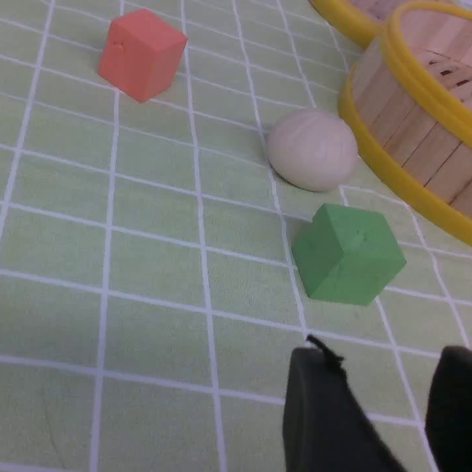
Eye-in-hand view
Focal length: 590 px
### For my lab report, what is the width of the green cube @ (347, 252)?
That'd be about 5.7 cm.

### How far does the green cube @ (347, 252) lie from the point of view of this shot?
Estimated at 27.5 cm.

